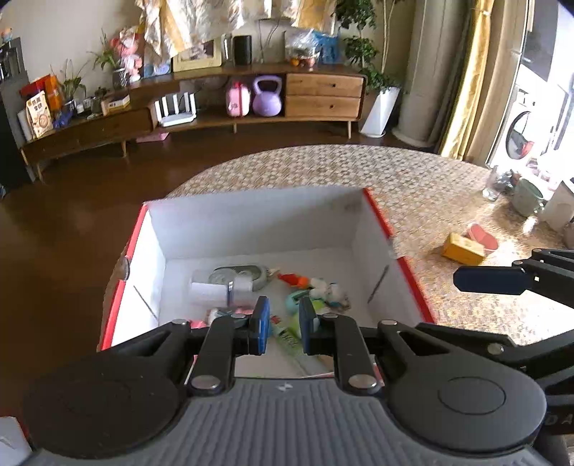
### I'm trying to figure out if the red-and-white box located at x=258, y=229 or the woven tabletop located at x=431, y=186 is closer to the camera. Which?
the red-and-white box

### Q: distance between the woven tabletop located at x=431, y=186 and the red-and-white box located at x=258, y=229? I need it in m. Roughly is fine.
0.42 m

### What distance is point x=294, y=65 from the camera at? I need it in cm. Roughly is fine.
149 cm

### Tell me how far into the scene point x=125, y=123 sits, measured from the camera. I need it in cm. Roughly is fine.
137 cm

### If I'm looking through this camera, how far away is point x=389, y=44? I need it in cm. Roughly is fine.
140 cm

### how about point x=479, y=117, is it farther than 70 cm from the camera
yes

